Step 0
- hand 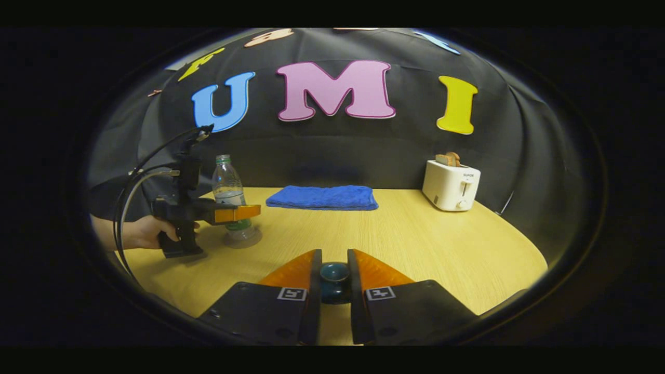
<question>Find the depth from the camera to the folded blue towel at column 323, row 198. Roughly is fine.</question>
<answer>~0.56 m</answer>
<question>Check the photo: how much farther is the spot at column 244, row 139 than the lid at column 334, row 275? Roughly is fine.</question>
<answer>~0.46 m</answer>
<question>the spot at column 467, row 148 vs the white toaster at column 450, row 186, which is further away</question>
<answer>The spot at column 467, row 148</answer>
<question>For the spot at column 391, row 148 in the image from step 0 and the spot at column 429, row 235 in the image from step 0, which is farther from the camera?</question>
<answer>The spot at column 391, row 148 in the image from step 0</answer>
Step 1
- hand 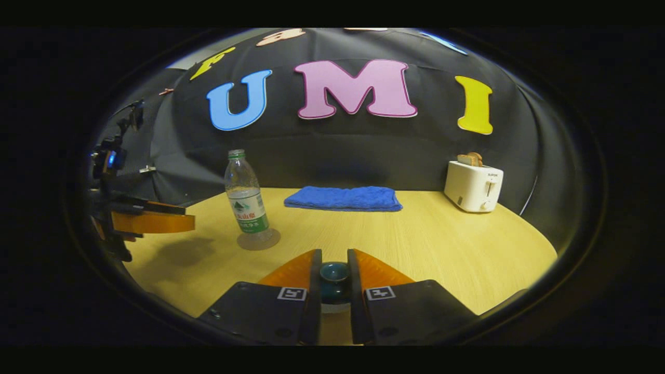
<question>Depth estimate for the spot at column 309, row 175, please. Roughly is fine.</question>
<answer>~0.64 m</answer>
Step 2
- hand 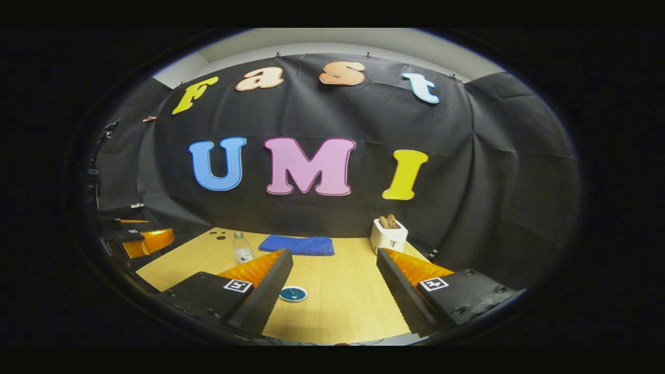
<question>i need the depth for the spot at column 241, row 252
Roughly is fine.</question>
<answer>~0.45 m</answer>
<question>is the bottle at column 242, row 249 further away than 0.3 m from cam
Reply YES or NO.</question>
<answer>YES</answer>
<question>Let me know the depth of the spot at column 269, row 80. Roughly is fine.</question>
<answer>~0.63 m</answer>
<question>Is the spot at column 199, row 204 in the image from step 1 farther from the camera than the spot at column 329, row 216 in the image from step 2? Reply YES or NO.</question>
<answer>NO</answer>
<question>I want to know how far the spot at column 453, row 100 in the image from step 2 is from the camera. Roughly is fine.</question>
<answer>~0.67 m</answer>
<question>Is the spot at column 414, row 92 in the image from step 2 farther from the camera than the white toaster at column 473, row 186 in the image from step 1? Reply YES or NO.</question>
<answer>YES</answer>
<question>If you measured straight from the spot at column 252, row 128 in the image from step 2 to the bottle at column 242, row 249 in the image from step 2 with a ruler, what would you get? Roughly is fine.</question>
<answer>~0.61 m</answer>
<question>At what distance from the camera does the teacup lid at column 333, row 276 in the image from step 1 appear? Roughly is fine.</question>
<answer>~0.11 m</answer>
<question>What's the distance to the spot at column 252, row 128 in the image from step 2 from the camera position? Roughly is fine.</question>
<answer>~0.68 m</answer>
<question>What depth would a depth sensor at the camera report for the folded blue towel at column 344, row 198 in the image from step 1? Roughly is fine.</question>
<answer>~0.53 m</answer>
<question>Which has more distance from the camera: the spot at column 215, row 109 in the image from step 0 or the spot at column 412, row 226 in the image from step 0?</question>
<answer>The spot at column 215, row 109 in the image from step 0</answer>
